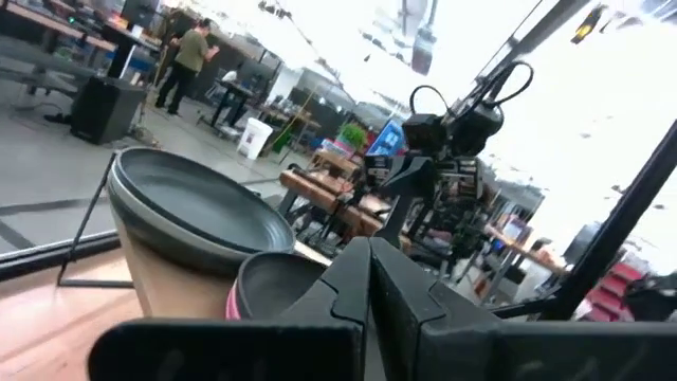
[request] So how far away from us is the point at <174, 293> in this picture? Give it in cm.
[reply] 27.5 centimeters
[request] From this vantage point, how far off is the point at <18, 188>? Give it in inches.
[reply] 85.9 inches
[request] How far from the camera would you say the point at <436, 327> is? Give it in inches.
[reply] 2.2 inches
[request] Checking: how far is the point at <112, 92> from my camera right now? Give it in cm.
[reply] 335.3 centimeters
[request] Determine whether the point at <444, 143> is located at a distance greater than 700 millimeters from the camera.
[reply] no
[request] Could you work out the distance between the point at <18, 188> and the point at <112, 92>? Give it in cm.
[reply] 153.0 centimeters
